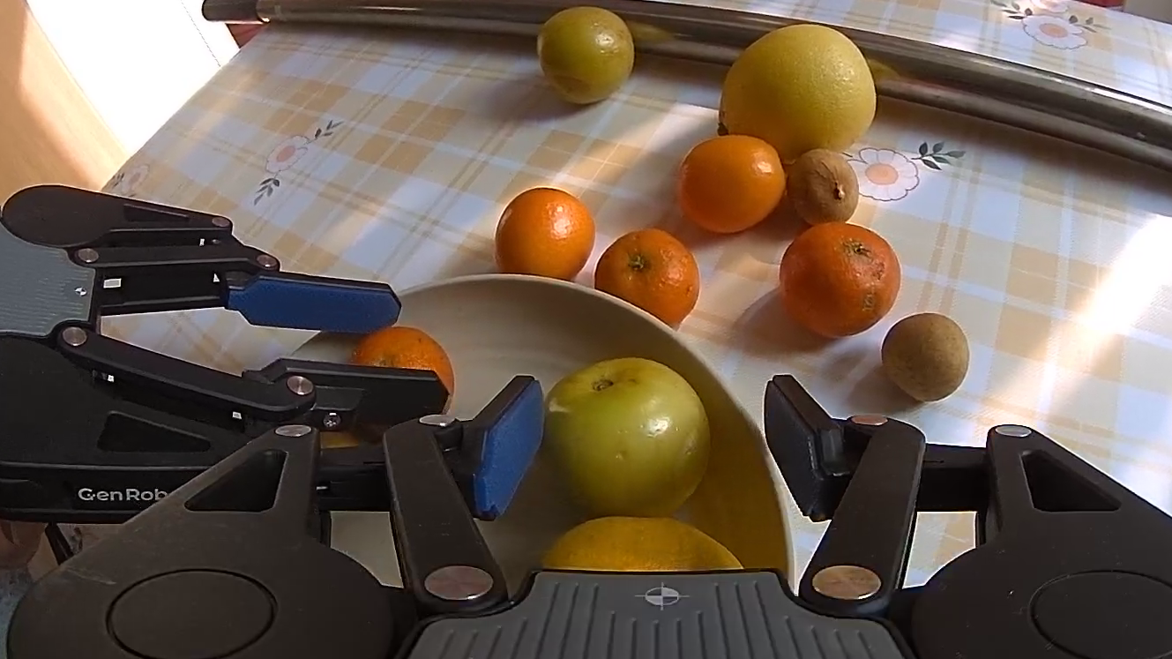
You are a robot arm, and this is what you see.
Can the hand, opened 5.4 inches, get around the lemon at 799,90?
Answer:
Yes
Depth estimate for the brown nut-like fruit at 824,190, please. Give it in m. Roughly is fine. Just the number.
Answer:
0.23
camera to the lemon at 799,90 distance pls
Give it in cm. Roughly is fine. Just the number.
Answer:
23
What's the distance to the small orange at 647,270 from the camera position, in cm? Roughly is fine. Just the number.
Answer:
21
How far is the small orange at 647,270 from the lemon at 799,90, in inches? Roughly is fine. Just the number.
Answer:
3
